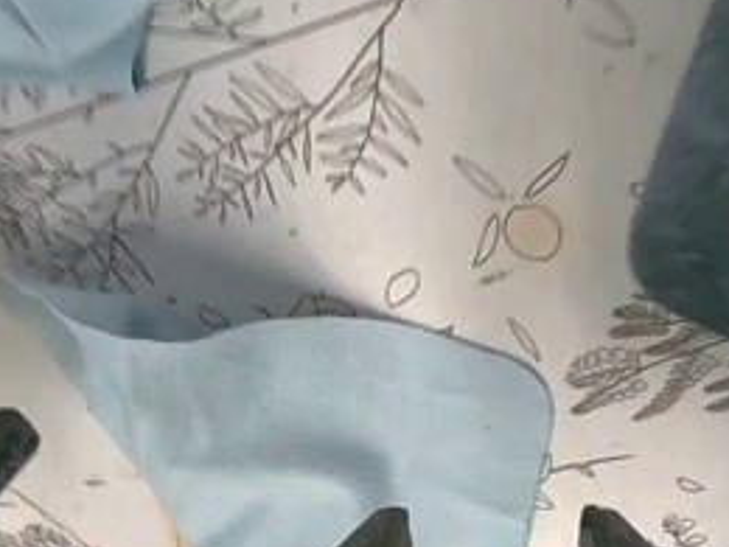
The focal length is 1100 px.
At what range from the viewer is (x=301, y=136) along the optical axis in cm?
17.9

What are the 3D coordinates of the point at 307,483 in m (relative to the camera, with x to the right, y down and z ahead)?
(-0.010, 0.039, 0.202)

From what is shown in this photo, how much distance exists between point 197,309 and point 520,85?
0.076 m

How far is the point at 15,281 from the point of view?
0.220m

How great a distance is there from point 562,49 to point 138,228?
0.280ft

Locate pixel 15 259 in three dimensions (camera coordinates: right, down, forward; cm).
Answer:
(-6.5, -0.2, 21.9)

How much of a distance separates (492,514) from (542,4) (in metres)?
0.089

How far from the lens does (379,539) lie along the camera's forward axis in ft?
0.415

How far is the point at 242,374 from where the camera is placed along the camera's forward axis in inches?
7.72

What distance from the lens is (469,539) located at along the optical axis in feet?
0.644

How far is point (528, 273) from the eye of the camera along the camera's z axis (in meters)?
0.170

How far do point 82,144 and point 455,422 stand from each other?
8.0 cm

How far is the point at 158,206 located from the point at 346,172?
0.039m

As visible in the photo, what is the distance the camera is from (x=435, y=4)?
6.30 inches

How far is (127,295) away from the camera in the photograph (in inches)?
8.25

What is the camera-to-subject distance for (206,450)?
8.16 inches

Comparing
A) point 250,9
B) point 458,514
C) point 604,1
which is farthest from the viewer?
point 458,514

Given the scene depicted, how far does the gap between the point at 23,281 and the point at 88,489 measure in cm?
4.8

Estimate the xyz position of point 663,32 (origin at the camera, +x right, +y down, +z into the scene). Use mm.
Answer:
(40, -32, 147)

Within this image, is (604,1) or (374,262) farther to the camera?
(374,262)

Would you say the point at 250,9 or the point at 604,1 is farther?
the point at 250,9

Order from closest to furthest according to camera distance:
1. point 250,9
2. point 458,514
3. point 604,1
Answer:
point 604,1 < point 250,9 < point 458,514

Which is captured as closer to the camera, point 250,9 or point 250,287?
point 250,9
